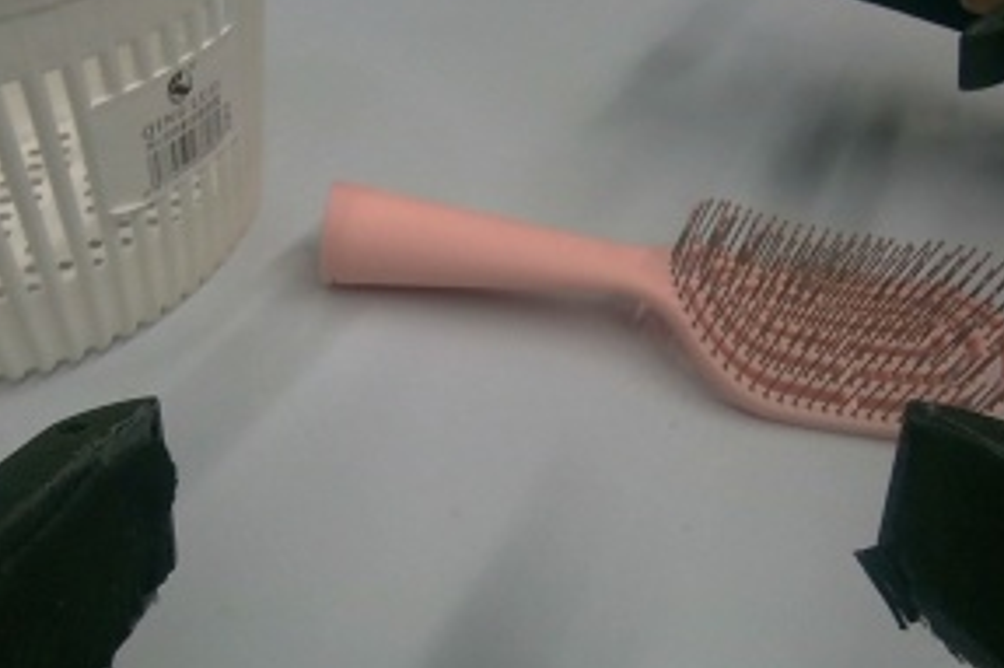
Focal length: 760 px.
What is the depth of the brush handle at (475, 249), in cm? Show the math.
True size: about 10.4 cm
Opposite edges: (323, 230), (667, 273)
Size in the image = sqrt((667 - 323)^2 + (273 - 230)^2) = 347 px
Depth = focal length * true size / size in the image = 760 * 10.4 / 347 = 22.8 cm
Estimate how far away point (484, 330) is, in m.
0.238
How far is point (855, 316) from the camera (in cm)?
25.0
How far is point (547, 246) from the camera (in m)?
0.230
